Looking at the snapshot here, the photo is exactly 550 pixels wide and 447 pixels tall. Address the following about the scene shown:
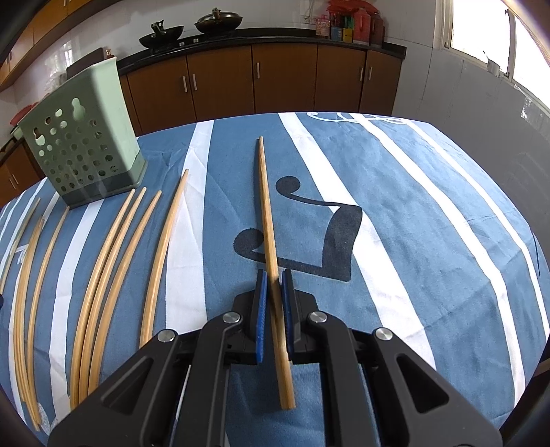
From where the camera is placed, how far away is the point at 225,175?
19.9 cm

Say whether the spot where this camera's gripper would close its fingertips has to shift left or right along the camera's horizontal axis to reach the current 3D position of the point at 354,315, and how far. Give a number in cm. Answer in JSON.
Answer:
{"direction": "right", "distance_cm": 4.7}

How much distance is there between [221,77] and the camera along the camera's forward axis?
3.241 feet

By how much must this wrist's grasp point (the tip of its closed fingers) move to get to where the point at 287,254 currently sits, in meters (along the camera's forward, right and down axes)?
(0.012, 0.007, -0.016)

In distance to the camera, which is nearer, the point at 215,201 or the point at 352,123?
the point at 215,201

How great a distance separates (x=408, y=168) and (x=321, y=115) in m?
0.167

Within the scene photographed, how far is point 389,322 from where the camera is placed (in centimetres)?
10.7

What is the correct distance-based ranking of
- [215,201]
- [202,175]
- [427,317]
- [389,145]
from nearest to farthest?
[427,317]
[215,201]
[202,175]
[389,145]

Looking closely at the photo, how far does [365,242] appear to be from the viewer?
14.7 centimetres

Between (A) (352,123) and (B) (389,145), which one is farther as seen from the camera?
(A) (352,123)

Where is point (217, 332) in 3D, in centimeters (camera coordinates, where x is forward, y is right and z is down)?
(6.9, -2.1, 4.0)

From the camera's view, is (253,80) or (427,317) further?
(253,80)

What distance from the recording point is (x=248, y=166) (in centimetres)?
21.0

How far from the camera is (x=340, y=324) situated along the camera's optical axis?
73 millimetres

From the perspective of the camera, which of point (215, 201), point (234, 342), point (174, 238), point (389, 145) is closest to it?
point (234, 342)

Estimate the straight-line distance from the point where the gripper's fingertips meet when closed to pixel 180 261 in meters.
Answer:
0.068

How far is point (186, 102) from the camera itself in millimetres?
1040

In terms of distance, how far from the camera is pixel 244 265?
0.136 meters

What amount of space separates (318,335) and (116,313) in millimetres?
133

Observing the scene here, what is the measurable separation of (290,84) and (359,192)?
4.136 ft

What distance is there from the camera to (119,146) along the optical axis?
0.508 feet

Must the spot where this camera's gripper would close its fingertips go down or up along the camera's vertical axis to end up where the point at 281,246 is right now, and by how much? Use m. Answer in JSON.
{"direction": "up", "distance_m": 0.021}

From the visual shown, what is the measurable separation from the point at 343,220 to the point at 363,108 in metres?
1.597

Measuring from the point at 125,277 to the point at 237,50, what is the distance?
1.269 m

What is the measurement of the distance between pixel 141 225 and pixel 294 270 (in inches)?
5.06

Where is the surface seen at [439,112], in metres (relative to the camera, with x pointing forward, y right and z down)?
(0.958, 1.114, -0.750)

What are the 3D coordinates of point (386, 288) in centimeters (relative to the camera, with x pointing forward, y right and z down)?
(12.2, 7.4, 4.3)
